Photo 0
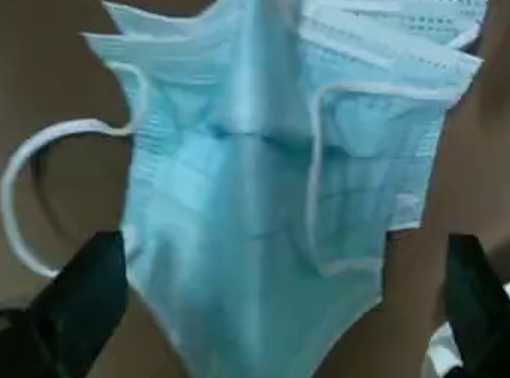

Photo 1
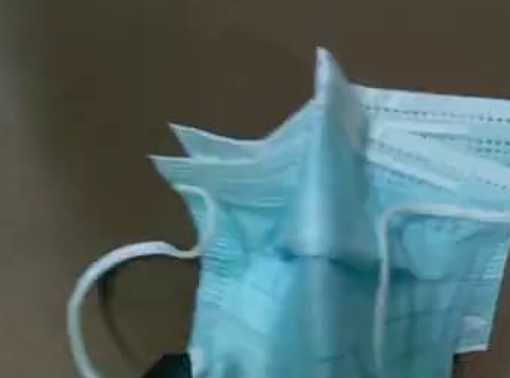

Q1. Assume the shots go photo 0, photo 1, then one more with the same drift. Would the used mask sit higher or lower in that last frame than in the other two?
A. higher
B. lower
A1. B.

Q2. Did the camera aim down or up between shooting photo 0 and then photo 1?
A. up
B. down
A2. A.

